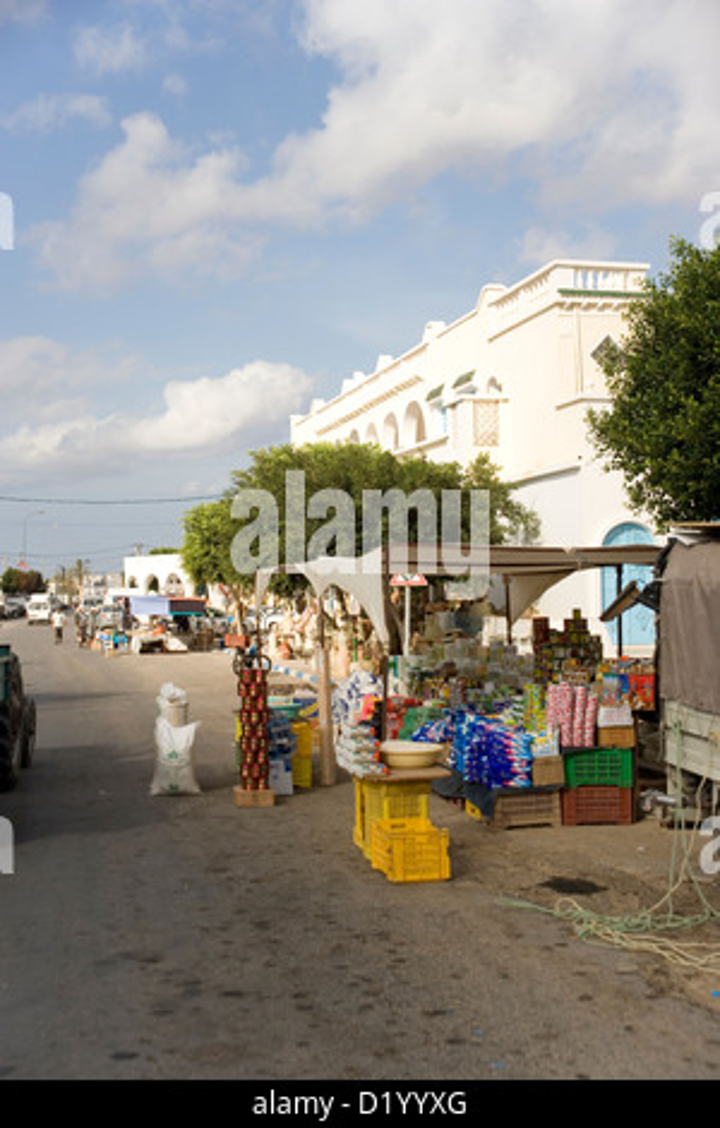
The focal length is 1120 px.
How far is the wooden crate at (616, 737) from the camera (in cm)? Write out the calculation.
Edge pixels: (596, 737), (636, 737)
Real size ≈ 37.2 cm
Size in pixels = 636 - 596 = 40 px
Depth = focal length · real size / size in pixels = 1120 · 37.2 / 40 = 1041.6 cm
